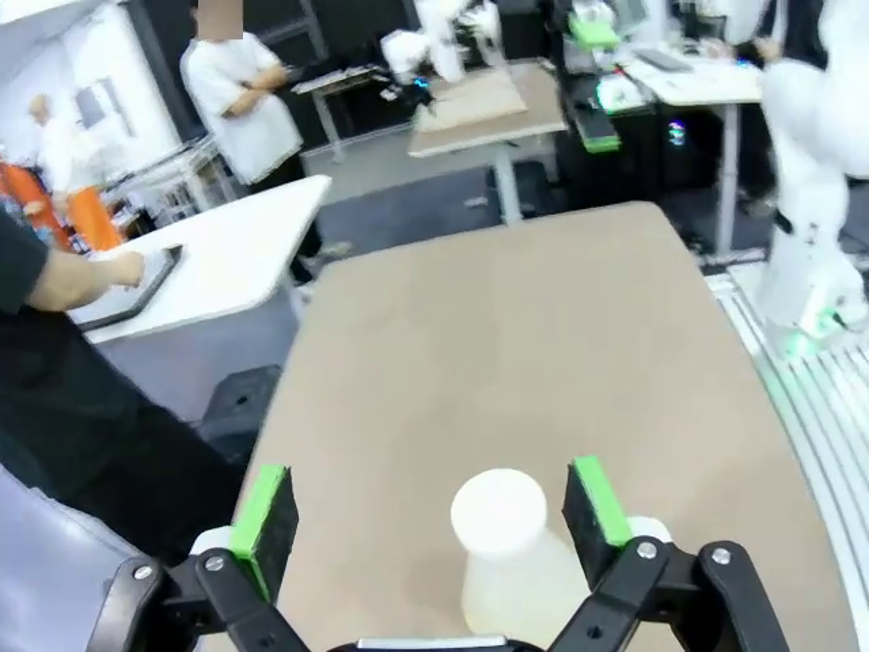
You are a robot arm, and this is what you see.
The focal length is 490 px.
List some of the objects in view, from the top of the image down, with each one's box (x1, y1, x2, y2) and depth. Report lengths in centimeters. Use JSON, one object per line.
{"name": "gray laptop", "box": [633, 48, 694, 73], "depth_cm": 165.9}
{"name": "white table", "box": [622, 52, 762, 257], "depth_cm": 140.0}
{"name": "white table", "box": [409, 61, 566, 225], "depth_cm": 151.2}
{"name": "white table", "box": [293, 67, 375, 163], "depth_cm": 381.7}
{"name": "white table", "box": [88, 175, 331, 344], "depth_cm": 106.5}
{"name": "gray laptop", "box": [69, 246, 182, 331], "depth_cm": 104.1}
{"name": "black plastic chair", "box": [197, 365, 282, 467], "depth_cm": 133.5}
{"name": "white plastic bottle", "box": [451, 469, 589, 649], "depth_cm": 25.9}

